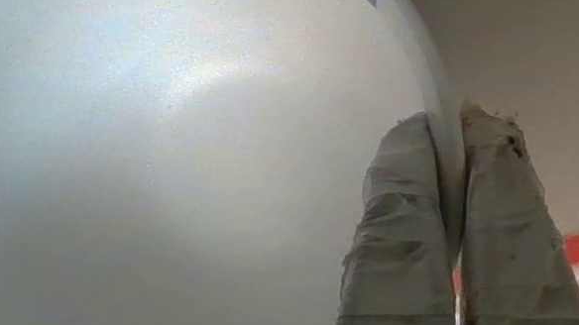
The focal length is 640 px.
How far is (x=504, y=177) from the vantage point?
0.335ft

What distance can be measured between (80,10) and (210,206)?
0.184ft

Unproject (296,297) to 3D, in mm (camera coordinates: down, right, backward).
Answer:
(34, 2, -159)

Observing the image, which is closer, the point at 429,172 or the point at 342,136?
the point at 429,172

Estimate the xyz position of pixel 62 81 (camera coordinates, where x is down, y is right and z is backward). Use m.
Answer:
(-0.019, -0.053, -0.162)

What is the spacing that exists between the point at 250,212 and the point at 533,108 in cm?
8.9

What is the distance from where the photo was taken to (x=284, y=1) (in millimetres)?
150

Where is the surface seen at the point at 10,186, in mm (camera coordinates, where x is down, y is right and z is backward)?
(6, -63, -159)

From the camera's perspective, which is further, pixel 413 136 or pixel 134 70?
pixel 134 70

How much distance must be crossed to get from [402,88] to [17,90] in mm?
88

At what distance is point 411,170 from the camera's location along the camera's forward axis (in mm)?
109

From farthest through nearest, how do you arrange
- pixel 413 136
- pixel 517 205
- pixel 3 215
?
pixel 3 215 > pixel 413 136 > pixel 517 205

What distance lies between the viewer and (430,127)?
116mm

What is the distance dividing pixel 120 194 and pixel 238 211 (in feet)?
0.098

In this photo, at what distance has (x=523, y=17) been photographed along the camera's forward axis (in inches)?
7.39

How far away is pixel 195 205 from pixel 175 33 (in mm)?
44

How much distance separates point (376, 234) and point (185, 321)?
0.260ft

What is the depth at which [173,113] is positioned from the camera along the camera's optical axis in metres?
0.173

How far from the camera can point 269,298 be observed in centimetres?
16.1

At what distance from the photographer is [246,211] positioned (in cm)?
16.9

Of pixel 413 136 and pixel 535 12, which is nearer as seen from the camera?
pixel 413 136

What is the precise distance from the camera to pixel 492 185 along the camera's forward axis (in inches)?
3.96

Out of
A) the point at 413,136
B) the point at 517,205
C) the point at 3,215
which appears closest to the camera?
the point at 517,205
